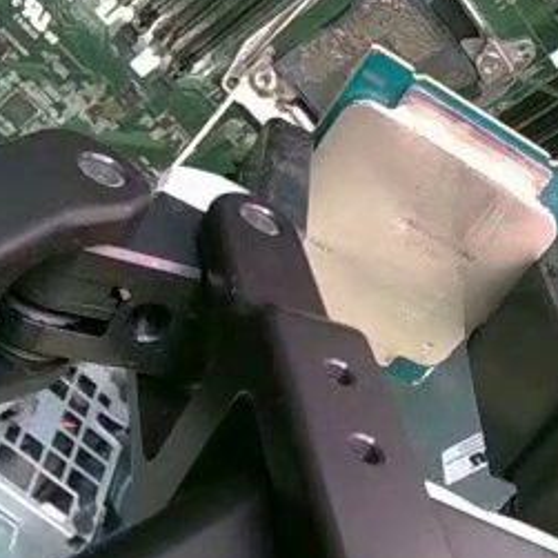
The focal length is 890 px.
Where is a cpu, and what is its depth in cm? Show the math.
Location: (416, 232)
Endpoints: (309, 153), (508, 287)
Size in pixels = sqrt((508 - 309)^2 + (287 - 153)^2) = 240 px
Actual size: about 4.1 cm
Depth = focal length * actual size / size in pixels = 890 * 4.1 / 240 = 15.2 cm
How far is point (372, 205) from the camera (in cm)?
14.3
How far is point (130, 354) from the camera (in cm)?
10.5
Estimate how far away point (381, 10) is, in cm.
31.8
